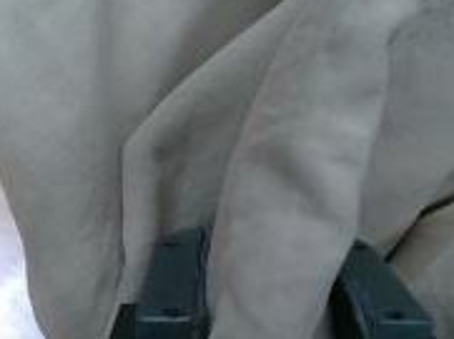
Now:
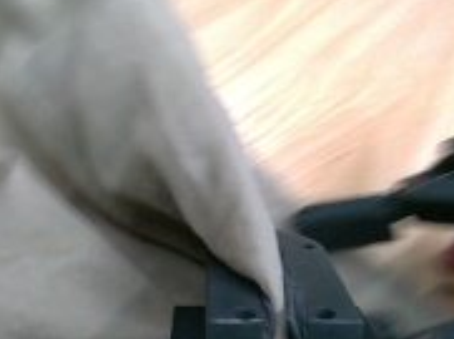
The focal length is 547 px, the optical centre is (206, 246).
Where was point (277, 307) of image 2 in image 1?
moved
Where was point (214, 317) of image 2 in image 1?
on the gripper
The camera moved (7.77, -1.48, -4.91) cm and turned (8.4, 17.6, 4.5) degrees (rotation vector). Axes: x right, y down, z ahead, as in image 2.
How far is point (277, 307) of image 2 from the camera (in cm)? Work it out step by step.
Match in image 1: it moved, so can't triangulate
Estimated depth ≈ 9.0 cm
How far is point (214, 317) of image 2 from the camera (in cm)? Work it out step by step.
Match in image 1: it moves with the camera, so can't triangulate
Estimated depth ≈ 8.1 cm
